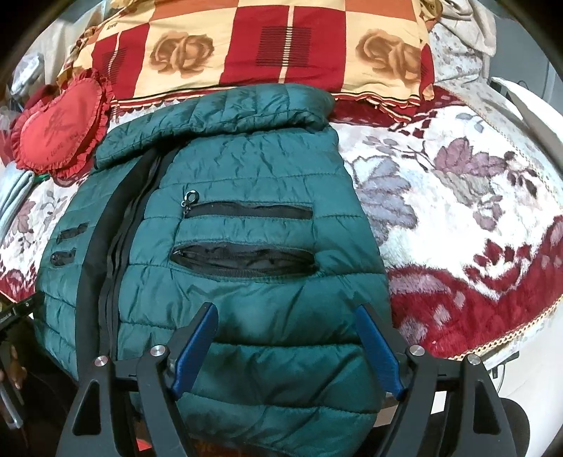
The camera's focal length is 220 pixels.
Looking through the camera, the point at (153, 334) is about 13.2 centimetres away.
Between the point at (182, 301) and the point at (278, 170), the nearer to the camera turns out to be the point at (182, 301).
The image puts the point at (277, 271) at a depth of 14.4 centimetres.
